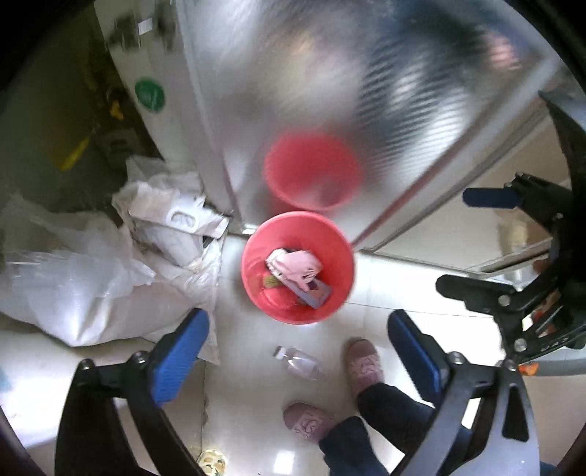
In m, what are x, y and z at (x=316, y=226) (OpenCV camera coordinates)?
(0.042, -0.041, 0.459)

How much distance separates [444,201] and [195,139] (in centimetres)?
40.0

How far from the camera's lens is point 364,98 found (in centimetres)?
18.5

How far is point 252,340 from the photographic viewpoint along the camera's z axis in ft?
1.83

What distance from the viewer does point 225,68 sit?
0.16 metres

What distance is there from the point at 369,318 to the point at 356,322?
44 millimetres

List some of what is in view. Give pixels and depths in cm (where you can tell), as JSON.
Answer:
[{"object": "metal panel", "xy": [311, 92], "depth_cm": 19.1}, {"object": "clear plastic bottle", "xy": [300, 363]}, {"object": "purple flat box", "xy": [317, 293], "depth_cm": 49.6}, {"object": "crumpled pink wrapper", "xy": [297, 266], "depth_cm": 52.1}, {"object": "red bin", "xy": [256, 242]}]

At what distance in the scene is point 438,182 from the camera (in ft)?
0.91

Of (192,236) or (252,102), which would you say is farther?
(192,236)

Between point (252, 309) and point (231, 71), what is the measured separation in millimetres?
538

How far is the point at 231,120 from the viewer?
239mm

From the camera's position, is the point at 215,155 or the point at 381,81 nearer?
the point at 381,81

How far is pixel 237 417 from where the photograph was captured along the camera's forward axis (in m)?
0.48

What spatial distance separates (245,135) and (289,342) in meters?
0.51

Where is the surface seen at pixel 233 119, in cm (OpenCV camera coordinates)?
(-7.6, -15.4, 23.8)

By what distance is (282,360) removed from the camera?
55.1 centimetres

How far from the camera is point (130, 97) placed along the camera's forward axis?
0.19 m

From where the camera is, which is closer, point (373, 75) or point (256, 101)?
point (373, 75)
